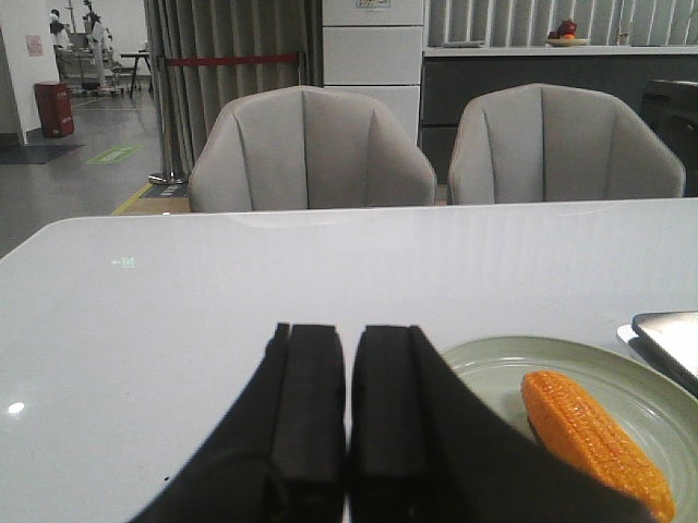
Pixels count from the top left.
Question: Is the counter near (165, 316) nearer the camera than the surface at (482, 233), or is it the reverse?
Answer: counter near (165, 316)

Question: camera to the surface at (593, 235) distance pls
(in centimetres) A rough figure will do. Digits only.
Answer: 77

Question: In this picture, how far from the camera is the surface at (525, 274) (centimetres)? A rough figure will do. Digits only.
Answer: 65

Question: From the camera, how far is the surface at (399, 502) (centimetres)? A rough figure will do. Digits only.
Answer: 8

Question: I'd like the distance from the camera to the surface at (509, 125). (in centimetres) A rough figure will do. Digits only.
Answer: 120

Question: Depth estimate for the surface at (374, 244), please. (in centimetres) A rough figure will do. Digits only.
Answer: 75

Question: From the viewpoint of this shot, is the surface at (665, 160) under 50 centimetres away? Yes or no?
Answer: No.

